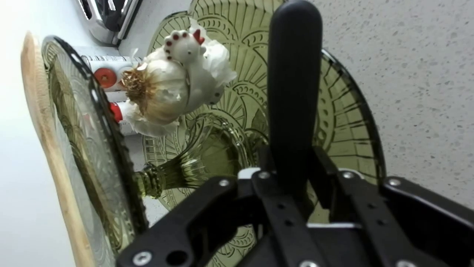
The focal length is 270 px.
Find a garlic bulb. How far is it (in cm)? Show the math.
Pixel: (163, 88)
Edges: (142, 62), (178, 116)
Size in the image = sqrt((178 - 142)^2 + (116 - 62)^2) = 65 px
Physical size: about 4.7 cm
Depth = focal length * physical size / size in the image = 270 * 4.7 / 65 = 19.5 cm
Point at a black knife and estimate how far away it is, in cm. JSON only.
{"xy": [294, 78], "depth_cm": 13.6}
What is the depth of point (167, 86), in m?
0.198
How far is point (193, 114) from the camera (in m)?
0.287
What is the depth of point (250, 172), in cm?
14.5
